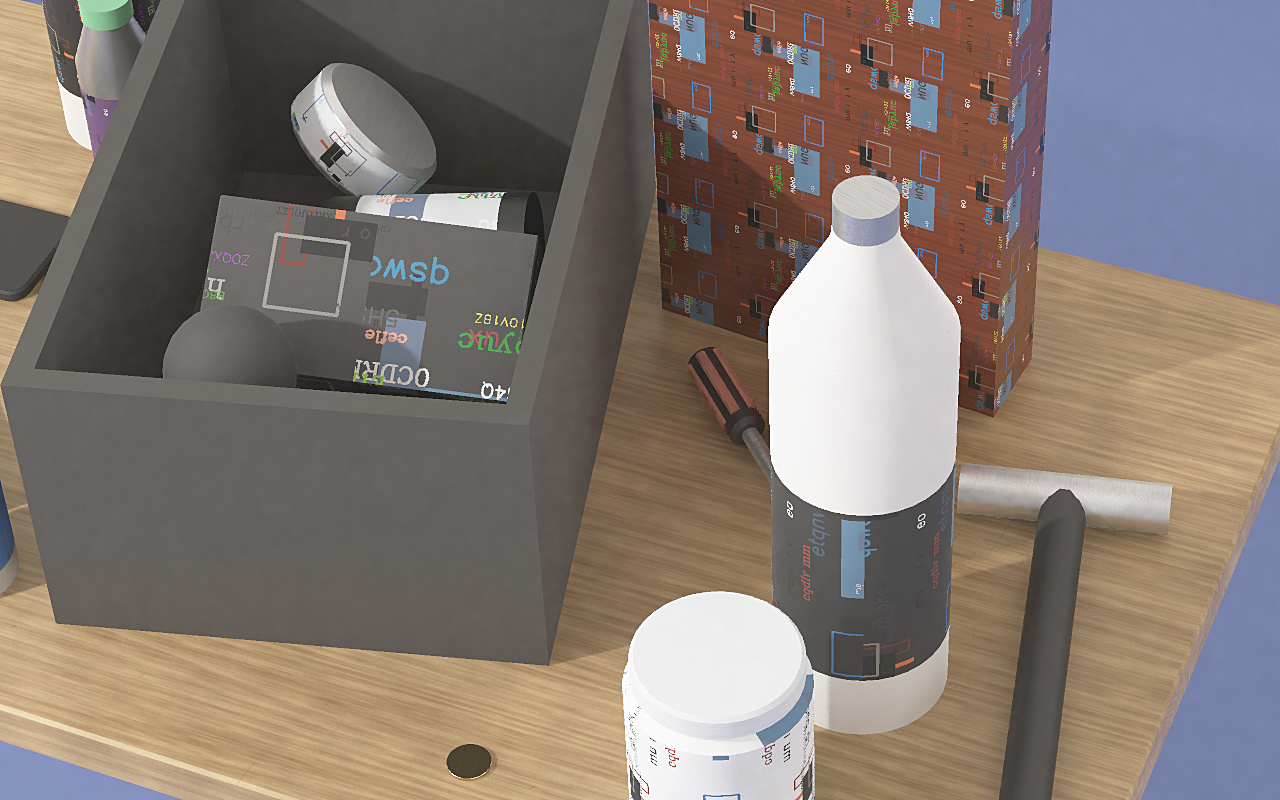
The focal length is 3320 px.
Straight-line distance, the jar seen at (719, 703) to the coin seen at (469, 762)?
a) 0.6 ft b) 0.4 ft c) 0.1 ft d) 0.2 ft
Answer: a
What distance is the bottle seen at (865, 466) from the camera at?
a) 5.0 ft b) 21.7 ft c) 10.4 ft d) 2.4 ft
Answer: a
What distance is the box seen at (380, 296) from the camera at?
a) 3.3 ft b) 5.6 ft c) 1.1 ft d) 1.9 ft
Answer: b
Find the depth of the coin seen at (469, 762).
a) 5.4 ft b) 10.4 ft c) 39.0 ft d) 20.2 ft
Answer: a
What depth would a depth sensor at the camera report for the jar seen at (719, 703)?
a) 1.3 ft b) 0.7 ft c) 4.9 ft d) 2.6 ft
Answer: c
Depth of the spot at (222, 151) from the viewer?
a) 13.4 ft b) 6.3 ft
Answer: b
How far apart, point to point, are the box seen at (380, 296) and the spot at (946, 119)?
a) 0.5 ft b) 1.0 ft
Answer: b
